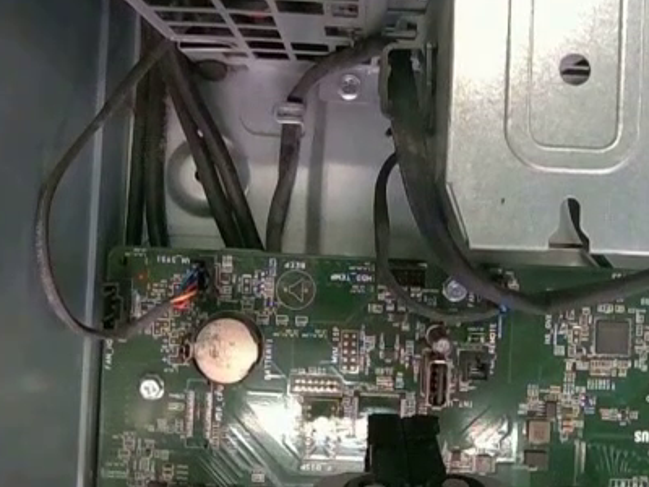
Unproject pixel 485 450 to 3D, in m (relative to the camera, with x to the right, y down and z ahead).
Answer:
(0.052, 0.066, 0.208)

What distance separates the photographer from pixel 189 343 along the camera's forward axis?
0.202 metres

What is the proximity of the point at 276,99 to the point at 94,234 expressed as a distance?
0.073 meters

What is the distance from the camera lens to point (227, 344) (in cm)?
20.3

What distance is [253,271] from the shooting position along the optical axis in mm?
207

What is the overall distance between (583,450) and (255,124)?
0.152 metres

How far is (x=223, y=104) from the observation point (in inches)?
8.72

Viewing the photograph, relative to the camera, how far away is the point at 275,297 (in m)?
0.208

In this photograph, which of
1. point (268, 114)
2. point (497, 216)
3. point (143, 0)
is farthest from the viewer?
point (268, 114)

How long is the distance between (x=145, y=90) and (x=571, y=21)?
14.7cm

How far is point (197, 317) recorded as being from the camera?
209mm

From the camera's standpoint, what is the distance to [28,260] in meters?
0.165

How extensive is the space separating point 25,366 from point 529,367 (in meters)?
0.146

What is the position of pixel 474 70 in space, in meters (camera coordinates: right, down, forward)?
(0.029, -0.033, 0.121)

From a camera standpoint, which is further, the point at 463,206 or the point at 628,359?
the point at 628,359

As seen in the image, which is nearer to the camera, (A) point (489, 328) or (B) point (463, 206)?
(B) point (463, 206)

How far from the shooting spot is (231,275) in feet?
0.682

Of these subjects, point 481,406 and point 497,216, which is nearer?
point 497,216

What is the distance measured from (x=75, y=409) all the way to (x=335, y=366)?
0.079m

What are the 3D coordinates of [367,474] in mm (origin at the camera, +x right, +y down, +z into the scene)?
(8, 43, 122)

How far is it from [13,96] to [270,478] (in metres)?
0.135

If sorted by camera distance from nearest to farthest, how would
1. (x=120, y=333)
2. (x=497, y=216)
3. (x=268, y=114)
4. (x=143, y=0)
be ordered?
(x=497, y=216)
(x=143, y=0)
(x=120, y=333)
(x=268, y=114)

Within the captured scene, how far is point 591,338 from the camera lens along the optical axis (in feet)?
0.671
